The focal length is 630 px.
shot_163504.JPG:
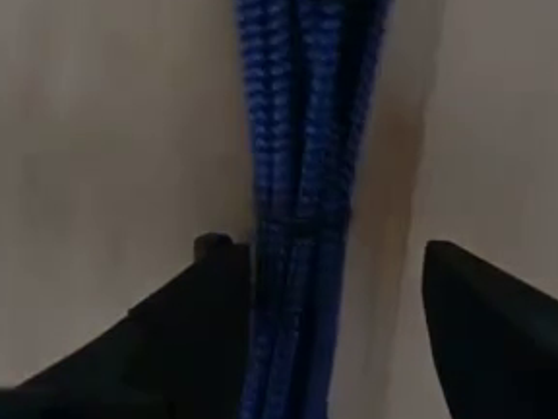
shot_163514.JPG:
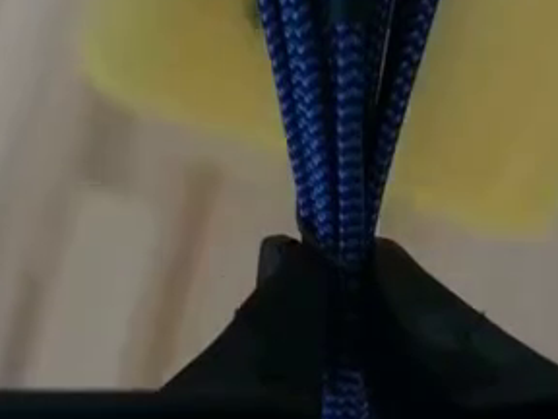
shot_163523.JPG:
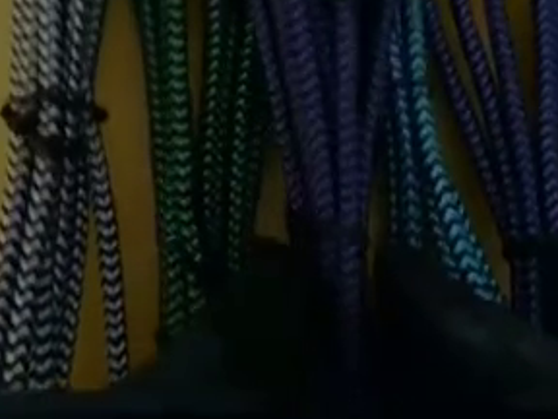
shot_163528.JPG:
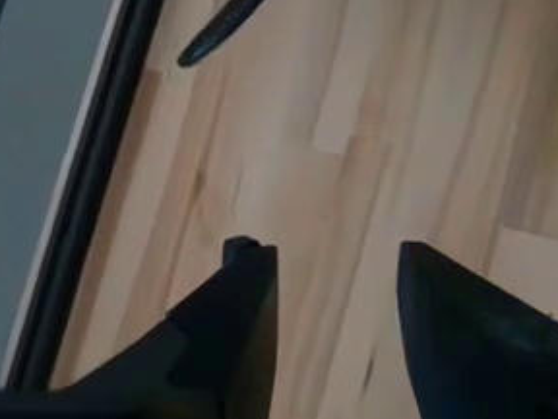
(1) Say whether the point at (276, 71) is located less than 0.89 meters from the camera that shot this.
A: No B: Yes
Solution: B: Yes
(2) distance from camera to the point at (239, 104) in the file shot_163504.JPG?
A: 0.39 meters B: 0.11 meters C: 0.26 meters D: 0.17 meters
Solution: B: 0.11 meters
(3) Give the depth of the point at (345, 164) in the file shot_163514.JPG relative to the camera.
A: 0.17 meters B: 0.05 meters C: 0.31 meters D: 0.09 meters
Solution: D: 0.09 meters
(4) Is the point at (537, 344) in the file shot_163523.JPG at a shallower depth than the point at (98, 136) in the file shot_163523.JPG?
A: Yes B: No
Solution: A: Yes
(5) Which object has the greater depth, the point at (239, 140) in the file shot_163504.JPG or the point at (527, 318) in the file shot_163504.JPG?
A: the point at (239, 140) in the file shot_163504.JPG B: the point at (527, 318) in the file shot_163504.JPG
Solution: A: the point at (239, 140) in the file shot_163504.JPG
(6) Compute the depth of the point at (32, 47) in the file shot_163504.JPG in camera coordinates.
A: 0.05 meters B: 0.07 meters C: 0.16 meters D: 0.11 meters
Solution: D: 0.11 meters
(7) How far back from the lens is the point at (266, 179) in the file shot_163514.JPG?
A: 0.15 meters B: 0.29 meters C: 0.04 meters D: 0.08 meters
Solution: B: 0.29 meters
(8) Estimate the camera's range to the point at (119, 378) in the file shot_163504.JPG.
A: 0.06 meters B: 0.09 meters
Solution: A: 0.06 meters
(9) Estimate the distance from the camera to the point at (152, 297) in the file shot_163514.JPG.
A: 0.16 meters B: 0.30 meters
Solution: B: 0.30 meters
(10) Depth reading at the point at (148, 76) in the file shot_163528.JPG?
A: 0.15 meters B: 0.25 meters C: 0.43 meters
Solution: C: 0.43 meters
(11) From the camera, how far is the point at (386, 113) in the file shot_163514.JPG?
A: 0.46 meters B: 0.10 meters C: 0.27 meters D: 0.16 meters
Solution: B: 0.10 meters
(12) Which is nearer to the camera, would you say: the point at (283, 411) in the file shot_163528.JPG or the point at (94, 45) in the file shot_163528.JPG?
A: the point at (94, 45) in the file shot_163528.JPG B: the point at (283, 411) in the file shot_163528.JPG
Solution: B: the point at (283, 411) in the file shot_163528.JPG
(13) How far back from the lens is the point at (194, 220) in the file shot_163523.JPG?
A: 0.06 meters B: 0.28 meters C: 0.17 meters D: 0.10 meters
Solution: D: 0.10 meters
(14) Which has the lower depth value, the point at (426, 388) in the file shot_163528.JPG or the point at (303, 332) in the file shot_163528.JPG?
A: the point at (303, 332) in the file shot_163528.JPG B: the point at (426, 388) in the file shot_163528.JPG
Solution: B: the point at (426, 388) in the file shot_163528.JPG
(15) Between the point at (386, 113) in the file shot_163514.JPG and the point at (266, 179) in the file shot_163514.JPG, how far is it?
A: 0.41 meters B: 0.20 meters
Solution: B: 0.20 meters
